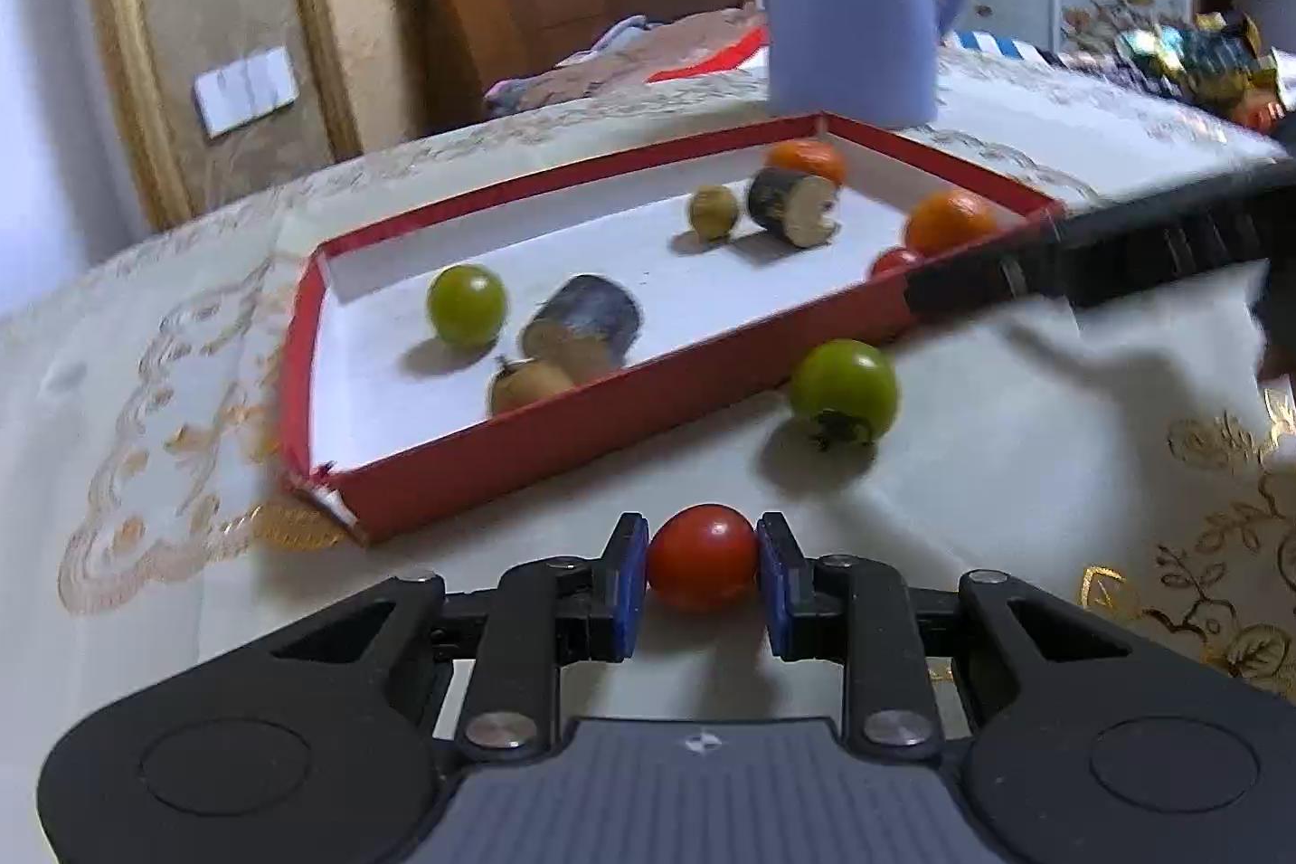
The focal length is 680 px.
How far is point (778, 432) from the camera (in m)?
0.22
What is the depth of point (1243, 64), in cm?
97.5
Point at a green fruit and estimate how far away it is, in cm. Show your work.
Location: (463, 299)
Edges: (467, 264), (467, 348)
Span in the image = 348 - 264 = 84 px
Physical span ≈ 3.4 cm
Depth = focal length × physical span / span in the image = 680 × 3.4 / 84 = 27.5 cm
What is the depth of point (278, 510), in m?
0.20
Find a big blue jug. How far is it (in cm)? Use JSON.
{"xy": [860, 16], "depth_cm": 46.5}
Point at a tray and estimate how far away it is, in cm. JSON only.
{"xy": [730, 335], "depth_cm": 20.6}
